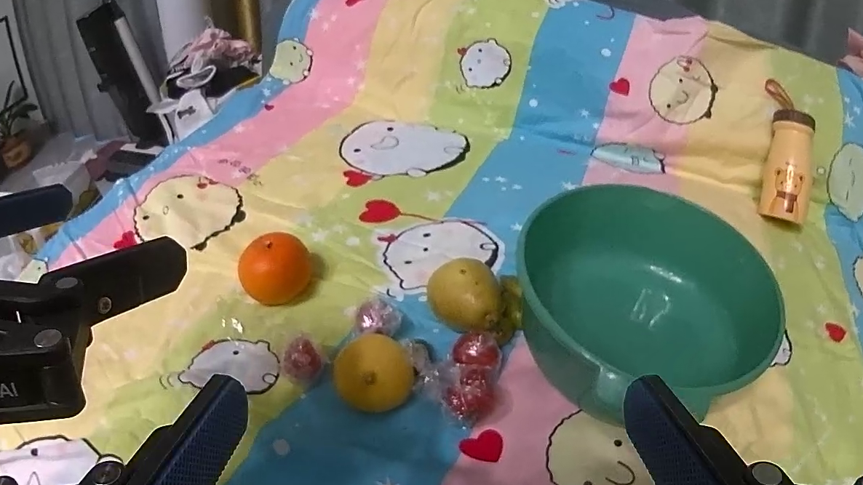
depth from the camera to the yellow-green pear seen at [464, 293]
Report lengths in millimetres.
315 millimetres
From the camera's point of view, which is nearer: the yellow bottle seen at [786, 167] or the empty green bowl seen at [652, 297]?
The empty green bowl
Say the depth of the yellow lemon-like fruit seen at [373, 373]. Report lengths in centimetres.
26.4 centimetres
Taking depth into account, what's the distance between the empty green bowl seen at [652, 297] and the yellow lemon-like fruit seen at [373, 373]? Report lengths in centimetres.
24.9 centimetres
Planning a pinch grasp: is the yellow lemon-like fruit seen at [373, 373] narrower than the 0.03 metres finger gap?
No
